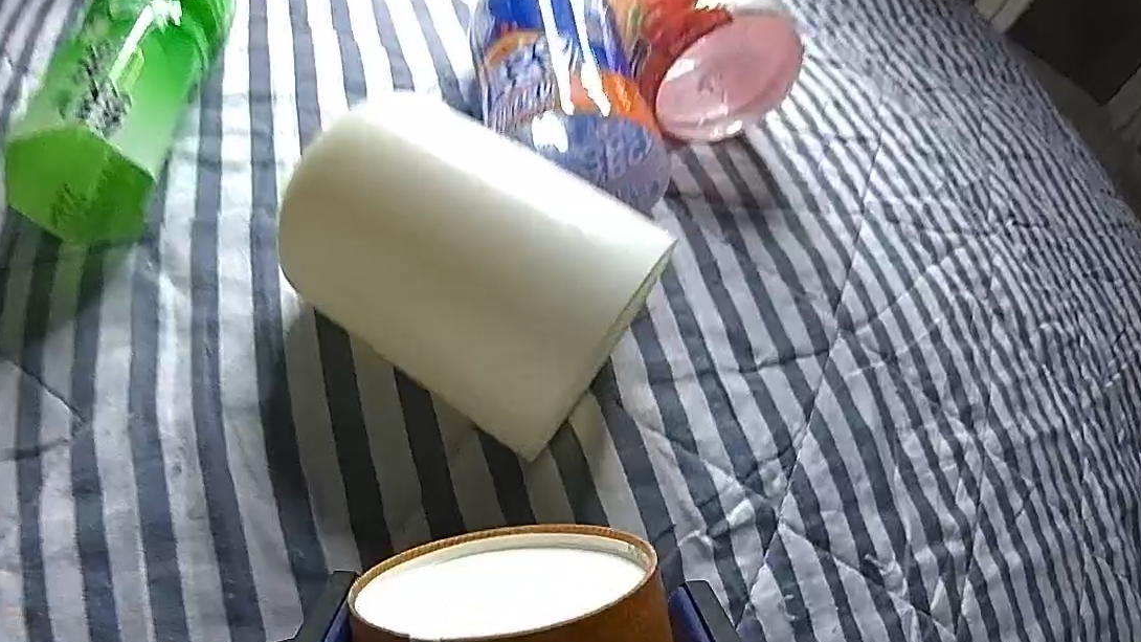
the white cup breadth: 6.8 cm.
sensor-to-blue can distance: 19.4 cm.
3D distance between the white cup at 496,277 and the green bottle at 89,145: 13.5 cm.
